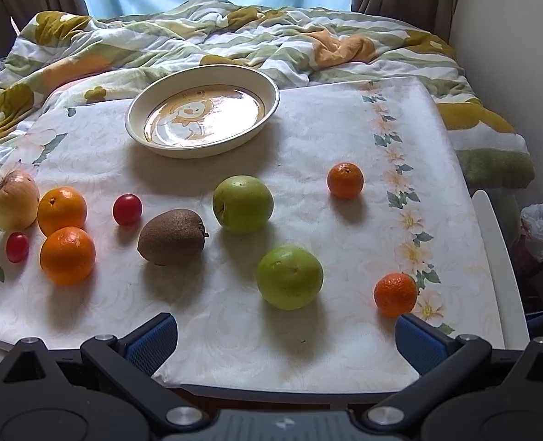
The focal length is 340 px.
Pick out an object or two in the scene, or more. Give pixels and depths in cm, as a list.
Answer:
- brown kiwi (172,236): 27.9 cm

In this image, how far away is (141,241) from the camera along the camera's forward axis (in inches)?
11.38

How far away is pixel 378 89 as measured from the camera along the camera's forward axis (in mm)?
480

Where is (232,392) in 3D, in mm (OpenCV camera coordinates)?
(-30, 128, 233)

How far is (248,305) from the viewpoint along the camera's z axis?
0.914 feet

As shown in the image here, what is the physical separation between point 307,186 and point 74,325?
0.27 m

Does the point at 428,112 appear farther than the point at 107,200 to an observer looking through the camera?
Yes

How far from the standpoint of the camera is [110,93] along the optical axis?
2.638 feet

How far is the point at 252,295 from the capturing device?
0.935 ft

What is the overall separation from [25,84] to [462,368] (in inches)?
49.13

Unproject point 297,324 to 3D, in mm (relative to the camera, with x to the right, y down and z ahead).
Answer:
(21, 83, 268)

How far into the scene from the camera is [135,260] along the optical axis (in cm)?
30.9

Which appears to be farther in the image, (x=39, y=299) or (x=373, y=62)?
(x=373, y=62)

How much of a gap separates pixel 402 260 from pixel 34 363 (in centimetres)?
29.5

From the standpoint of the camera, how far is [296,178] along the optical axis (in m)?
0.37

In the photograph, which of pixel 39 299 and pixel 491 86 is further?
pixel 491 86

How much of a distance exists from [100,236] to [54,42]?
107.7cm

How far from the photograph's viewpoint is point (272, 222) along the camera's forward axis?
1.088 feet
